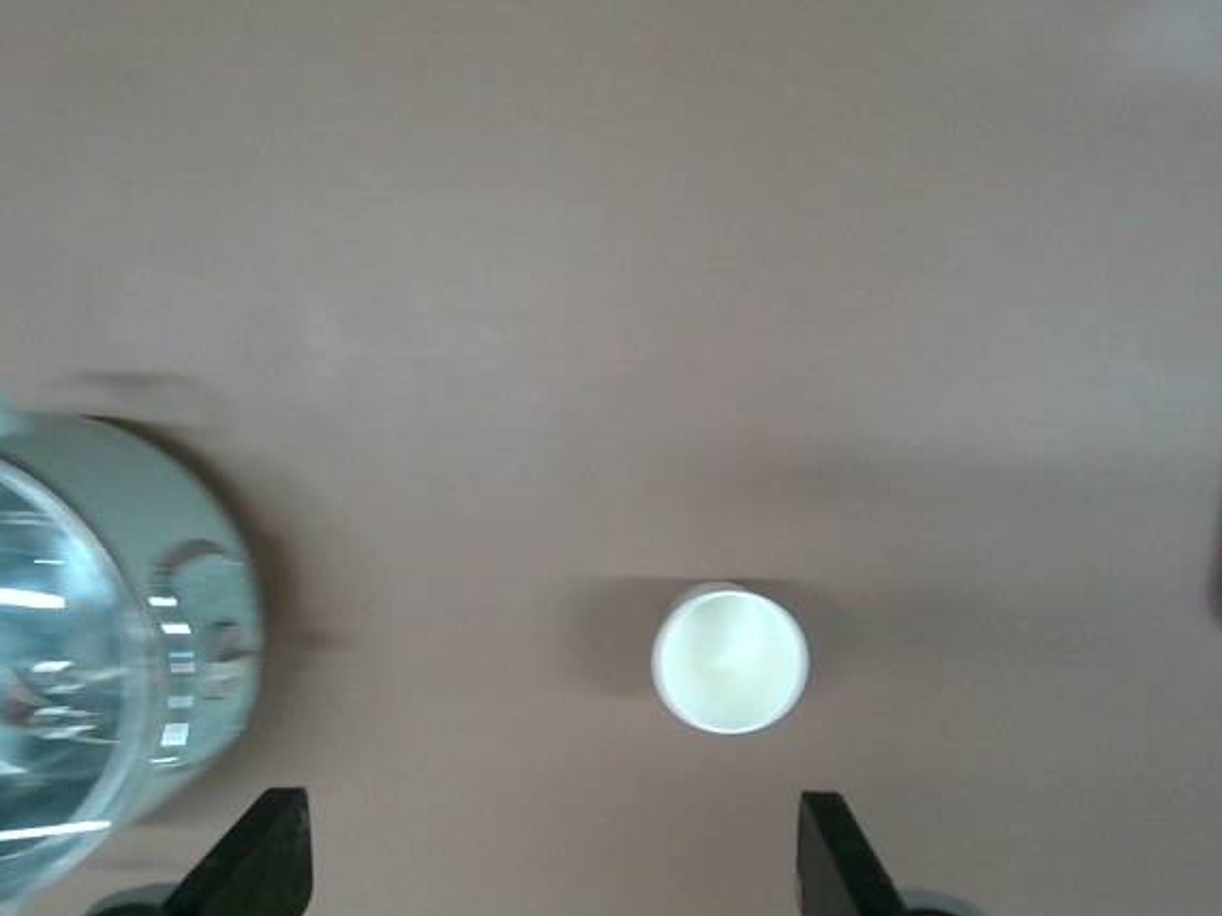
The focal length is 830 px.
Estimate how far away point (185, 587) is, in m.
0.418
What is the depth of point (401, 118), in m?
0.484
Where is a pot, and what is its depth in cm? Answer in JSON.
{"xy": [65, 645], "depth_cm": 47.2}
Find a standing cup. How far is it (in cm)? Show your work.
Pixel: (728, 658)
Edge pixels: (660, 627), (800, 697)
Apparent size = √((800 − 660)² + (697 − 627)²) = 157 px
Physical size ≈ 8.1 cm
Depth = focal length × physical size ÷ apparent size = 830 × 8.1 ÷ 157 = 42.8 cm
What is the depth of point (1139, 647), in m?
0.512
